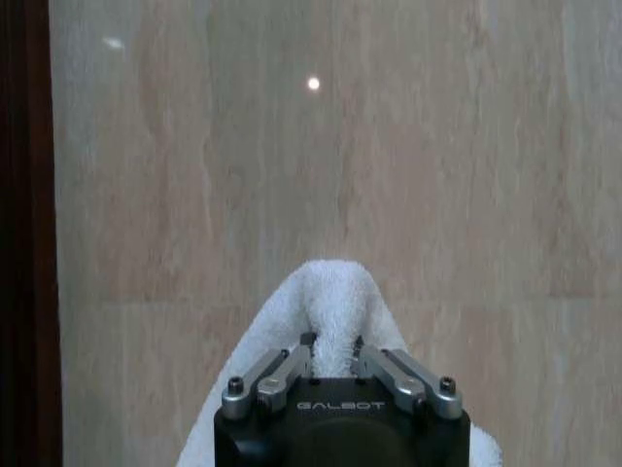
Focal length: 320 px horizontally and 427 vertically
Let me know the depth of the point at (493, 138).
The camera is 27.6 cm from the point at (493, 138).
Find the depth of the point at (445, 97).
Depth: 27.6 cm.
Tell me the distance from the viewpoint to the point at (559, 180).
The point at (559, 180) sits about 27.6 cm away.
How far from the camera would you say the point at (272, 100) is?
Roughly 28.0 cm.
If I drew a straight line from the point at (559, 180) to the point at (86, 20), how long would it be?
Best guess: 43.9 cm.
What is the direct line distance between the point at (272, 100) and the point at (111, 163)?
I'd say 15.3 cm.
